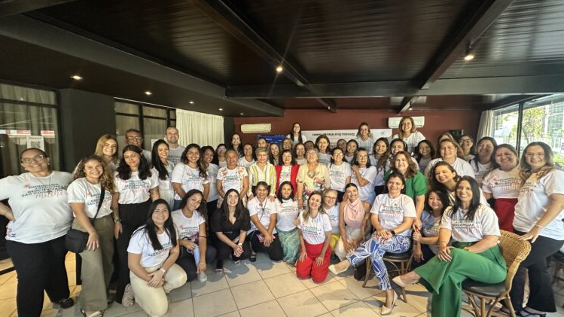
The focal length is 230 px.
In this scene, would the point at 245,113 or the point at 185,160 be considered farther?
the point at 245,113

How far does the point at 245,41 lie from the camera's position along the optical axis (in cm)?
232

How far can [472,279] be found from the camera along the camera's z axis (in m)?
1.99

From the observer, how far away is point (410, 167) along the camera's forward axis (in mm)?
2770

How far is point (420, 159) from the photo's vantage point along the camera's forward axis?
3493 millimetres

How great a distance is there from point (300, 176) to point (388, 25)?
2.21 metres

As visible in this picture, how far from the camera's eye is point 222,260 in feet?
10.4

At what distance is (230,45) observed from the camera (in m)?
2.78

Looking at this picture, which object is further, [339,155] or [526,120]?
[526,120]

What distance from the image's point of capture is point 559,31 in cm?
228

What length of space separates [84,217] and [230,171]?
173 cm

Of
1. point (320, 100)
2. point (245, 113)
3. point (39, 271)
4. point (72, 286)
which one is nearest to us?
point (39, 271)

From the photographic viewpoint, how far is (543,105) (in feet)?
16.1

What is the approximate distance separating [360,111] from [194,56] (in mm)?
6260

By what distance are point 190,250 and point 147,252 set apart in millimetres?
650

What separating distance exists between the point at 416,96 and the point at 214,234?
423 centimetres

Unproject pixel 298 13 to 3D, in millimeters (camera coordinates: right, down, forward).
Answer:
(147, -1272, 2010)

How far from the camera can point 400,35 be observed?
2434 millimetres

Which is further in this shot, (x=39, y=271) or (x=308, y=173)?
(x=308, y=173)

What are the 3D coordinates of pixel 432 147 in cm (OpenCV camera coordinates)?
(226, -17, 339)

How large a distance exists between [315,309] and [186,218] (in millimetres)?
1828

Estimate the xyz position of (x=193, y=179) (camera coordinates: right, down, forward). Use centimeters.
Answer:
(-122, 29, 315)

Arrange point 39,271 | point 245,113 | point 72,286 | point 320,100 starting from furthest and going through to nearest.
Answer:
point 245,113 > point 320,100 > point 72,286 > point 39,271
